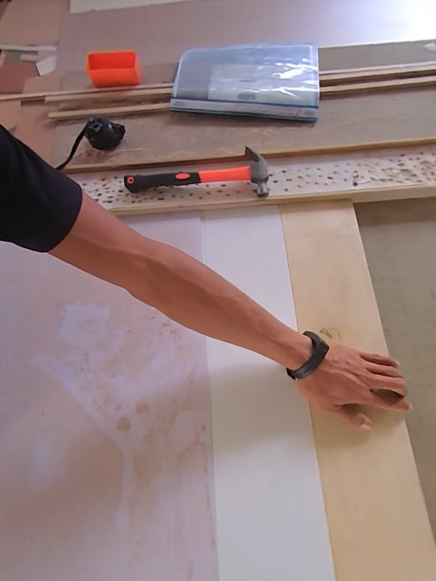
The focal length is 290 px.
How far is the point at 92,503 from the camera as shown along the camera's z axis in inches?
15.88

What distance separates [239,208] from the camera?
0.539 metres

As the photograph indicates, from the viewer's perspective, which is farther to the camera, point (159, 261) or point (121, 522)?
point (121, 522)

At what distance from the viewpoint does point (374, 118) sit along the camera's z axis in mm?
631

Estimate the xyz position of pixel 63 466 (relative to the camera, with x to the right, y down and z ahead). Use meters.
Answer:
(-0.221, 0.252, 0.420)

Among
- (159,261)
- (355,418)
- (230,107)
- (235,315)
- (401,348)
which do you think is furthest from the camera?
(230,107)

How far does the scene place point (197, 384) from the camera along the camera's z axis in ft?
1.450

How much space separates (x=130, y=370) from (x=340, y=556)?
374 mm

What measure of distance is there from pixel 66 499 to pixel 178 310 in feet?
1.039

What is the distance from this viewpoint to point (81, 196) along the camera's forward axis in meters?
0.278

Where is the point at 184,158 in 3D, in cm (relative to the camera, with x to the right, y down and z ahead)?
(-6.7, -26.0, 57.7)

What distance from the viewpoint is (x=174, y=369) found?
1.472 feet

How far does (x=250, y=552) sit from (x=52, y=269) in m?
0.508

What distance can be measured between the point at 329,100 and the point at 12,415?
84.4 cm

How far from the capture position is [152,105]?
2.107 feet

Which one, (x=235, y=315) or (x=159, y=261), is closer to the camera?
(x=159, y=261)

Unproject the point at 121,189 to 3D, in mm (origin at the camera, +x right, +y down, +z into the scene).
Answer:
(-185, -195, 563)

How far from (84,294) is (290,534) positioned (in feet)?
1.499

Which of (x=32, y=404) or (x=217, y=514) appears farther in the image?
(x=32, y=404)

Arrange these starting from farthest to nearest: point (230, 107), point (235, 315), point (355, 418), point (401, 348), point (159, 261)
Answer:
1. point (230, 107)
2. point (401, 348)
3. point (355, 418)
4. point (235, 315)
5. point (159, 261)

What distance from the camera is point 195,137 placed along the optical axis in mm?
620

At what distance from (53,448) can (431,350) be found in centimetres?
60.1

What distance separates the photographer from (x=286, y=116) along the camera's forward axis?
62.3 centimetres
